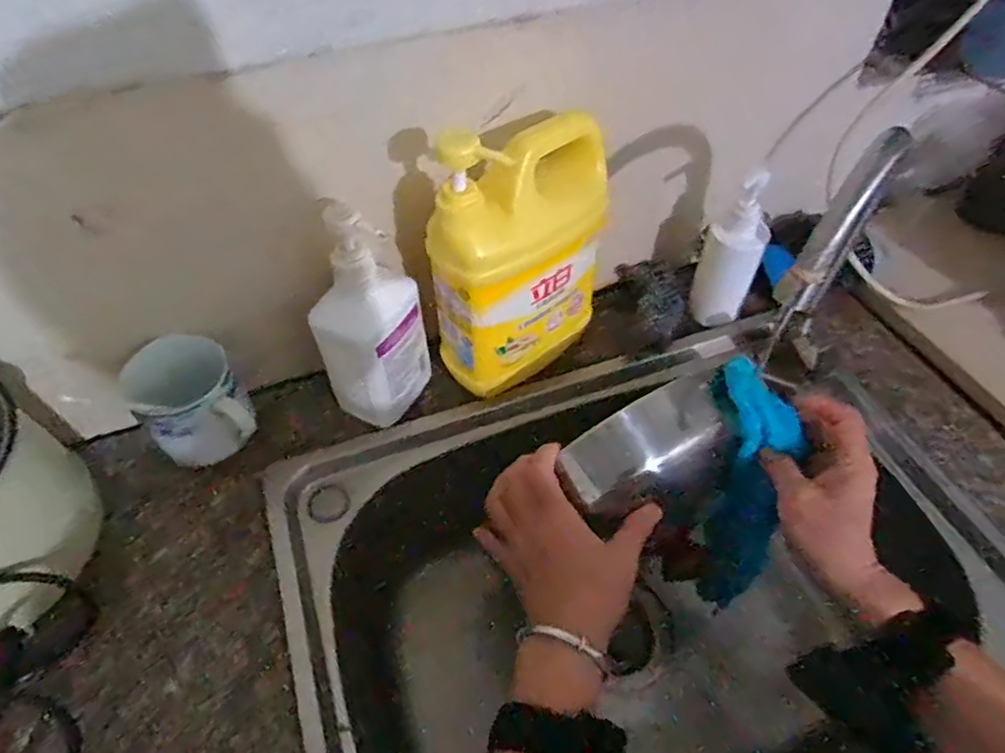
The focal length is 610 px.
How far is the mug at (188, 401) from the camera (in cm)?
47.4
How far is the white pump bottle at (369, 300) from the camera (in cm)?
48.3
